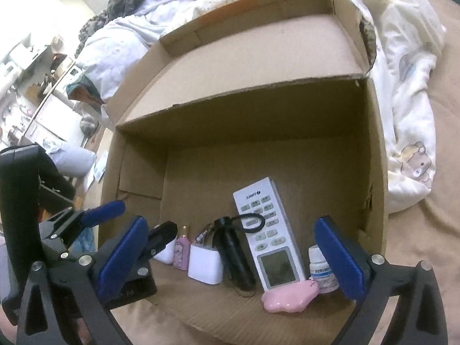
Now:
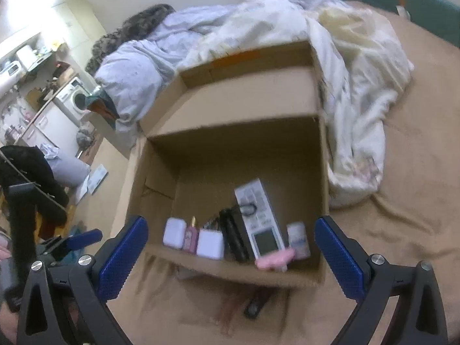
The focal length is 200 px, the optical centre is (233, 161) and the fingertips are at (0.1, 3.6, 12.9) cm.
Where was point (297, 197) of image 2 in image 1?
[324, 202]
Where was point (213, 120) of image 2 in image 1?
[202, 94]
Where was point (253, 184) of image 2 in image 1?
[259, 186]
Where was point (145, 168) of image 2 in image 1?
[117, 166]
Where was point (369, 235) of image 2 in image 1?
[414, 255]
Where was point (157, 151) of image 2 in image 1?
[131, 141]
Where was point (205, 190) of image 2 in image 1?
[198, 189]
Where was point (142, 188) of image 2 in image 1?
[116, 192]
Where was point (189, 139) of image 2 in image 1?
[171, 122]
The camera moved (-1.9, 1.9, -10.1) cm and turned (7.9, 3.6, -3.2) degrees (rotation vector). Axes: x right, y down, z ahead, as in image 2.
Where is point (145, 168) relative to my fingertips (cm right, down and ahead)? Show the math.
Same point in image 1: (117, 166)
Lens distortion: too large to triangulate
Depth by eye: about 32.4 cm
Right of the camera: about -15.1 cm
Down from the camera: about 1.2 cm
Offset = (right, down, depth) - fingertips = (-15.1, 1.2, 32.4) - (0.1, 3.6, 12.9) = (-15.2, -2.4, 19.5) cm
Is that point where the fingertips would close? no
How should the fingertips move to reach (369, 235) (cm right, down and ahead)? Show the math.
Same point in image 1: (414, 255)
Lens distortion: too large to triangulate
Depth by eye: about 22.1 cm
Right of the camera: about 19.3 cm
Down from the camera: about 10.6 cm
Offset = (right, down, depth) - fingertips = (19.3, 10.6, 22.1) - (0.1, 3.6, 12.9) = (19.2, 7.0, 9.2) cm
Is that point where the fingertips would close? no
